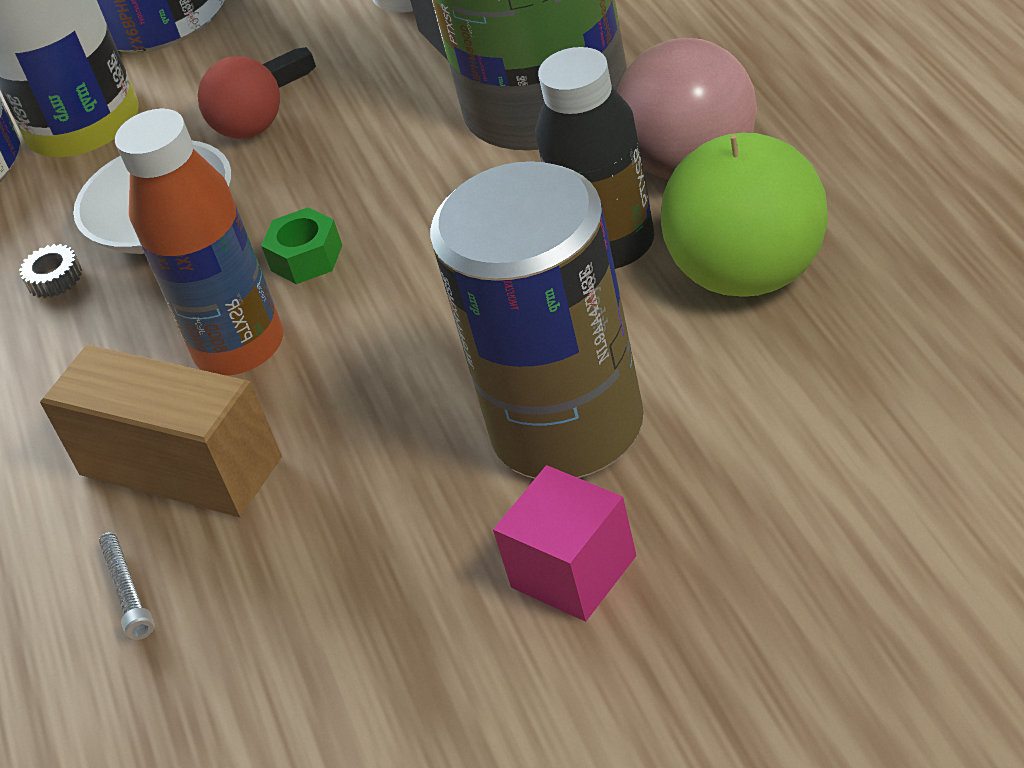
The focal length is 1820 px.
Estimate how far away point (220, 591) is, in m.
0.747
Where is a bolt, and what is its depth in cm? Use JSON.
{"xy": [126, 590], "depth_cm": 74.5}
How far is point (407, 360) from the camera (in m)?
0.822
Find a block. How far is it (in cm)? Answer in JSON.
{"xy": [163, 429], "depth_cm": 74.8}
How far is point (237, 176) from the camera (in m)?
0.943
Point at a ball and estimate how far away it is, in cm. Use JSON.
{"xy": [238, 97], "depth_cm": 93.4}
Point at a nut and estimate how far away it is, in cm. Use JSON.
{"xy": [302, 245], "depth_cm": 86.6}
